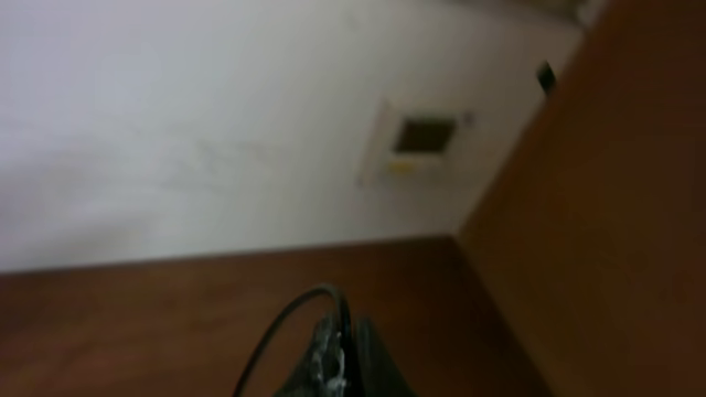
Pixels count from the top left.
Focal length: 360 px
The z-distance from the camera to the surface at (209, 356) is 41 cm.
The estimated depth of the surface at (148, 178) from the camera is 39 cm.
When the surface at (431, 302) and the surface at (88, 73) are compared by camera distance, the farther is the surface at (431, 302).
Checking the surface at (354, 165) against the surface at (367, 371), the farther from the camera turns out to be the surface at (354, 165).
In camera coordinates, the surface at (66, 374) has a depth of 36 cm.
